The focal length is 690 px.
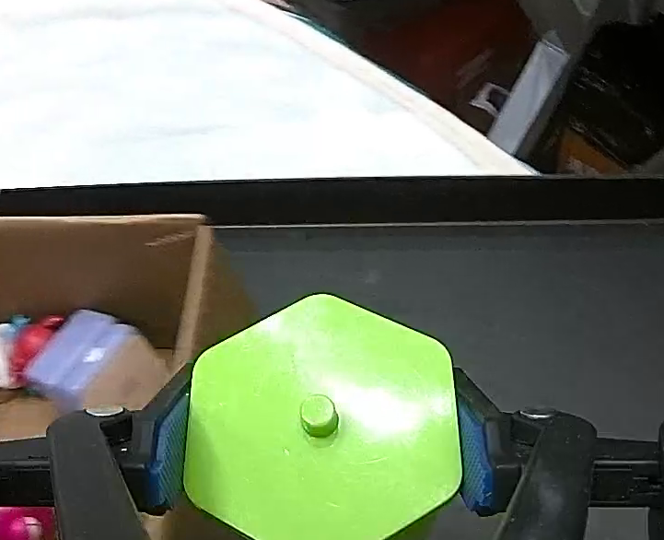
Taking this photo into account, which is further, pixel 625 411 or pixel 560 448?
pixel 625 411

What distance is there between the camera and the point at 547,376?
0.286 meters

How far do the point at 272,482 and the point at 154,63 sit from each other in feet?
1.309

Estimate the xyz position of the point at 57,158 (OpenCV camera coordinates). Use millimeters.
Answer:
(-172, -68, 403)

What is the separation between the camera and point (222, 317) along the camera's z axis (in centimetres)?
23.9

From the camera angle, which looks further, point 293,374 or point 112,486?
point 293,374

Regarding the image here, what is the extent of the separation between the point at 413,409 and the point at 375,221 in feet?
0.750

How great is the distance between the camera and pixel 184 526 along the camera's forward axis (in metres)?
0.195

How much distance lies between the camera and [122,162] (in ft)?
1.288

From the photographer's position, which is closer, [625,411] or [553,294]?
[625,411]

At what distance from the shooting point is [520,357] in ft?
0.961

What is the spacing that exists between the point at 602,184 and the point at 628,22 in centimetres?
52.4

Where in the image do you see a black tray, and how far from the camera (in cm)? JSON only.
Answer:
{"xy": [580, 271], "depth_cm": 31.3}

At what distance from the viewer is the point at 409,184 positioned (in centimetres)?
32.0

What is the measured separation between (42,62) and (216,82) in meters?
0.157

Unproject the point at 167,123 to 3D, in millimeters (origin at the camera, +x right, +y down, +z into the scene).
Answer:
(-102, -89, 409)

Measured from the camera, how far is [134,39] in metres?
0.473

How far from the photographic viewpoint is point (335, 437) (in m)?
0.114
